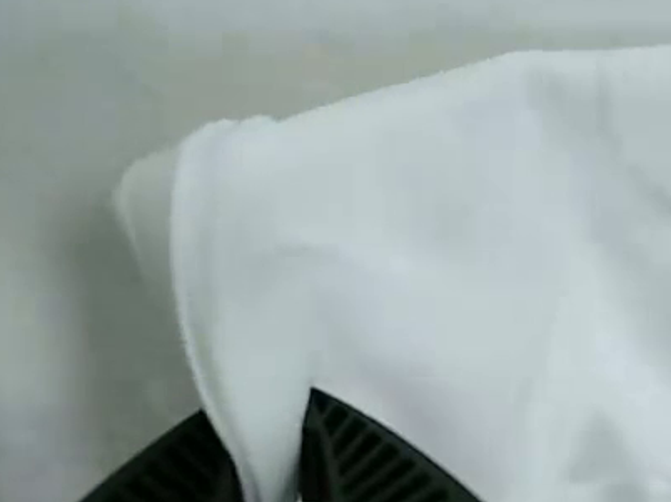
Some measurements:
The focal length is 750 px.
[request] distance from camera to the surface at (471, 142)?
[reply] ~6.1 in
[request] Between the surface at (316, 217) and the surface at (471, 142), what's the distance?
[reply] ~1.4 in
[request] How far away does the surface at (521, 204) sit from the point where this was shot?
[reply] ~6.3 in
